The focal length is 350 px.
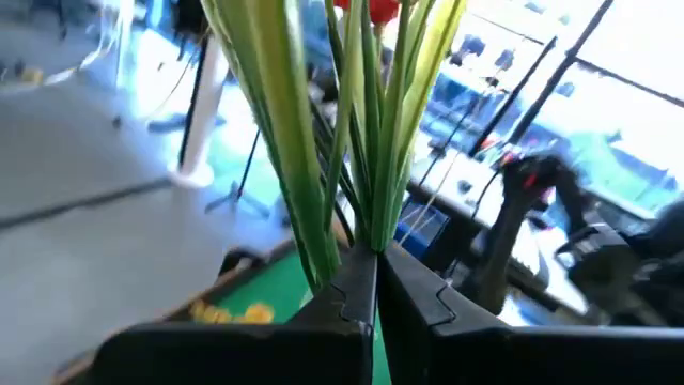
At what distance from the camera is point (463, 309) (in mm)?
64

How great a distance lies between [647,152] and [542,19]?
1353 mm

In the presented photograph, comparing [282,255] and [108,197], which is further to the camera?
[108,197]

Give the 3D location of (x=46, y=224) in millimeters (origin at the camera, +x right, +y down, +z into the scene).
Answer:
(-1374, 129, 1573)

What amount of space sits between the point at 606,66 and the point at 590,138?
1.846ft

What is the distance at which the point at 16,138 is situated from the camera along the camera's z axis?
1.945 meters

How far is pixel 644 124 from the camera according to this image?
8.833 ft

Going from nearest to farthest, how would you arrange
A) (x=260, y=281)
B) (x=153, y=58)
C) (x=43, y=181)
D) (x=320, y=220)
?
(x=320, y=220) → (x=260, y=281) → (x=43, y=181) → (x=153, y=58)

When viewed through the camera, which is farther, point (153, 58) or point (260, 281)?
point (153, 58)

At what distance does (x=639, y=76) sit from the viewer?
2607 mm

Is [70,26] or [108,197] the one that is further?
[70,26]

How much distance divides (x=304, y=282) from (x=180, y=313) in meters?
0.244

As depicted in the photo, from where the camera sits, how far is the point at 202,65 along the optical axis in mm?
1926

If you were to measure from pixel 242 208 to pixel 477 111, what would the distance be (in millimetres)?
2190

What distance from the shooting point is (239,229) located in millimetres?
2081

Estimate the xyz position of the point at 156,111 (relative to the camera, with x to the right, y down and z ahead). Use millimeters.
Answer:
(-1563, -698, 2845)

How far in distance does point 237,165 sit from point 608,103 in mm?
2988

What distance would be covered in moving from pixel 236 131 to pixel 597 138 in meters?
3.108

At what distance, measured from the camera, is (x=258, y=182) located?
2.598 m

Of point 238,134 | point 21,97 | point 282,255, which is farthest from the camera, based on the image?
point 238,134

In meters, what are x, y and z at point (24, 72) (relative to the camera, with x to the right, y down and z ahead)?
(-2.361, -0.910, 2.519)

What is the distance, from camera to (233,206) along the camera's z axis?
2.232m

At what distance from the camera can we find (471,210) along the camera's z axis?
996mm
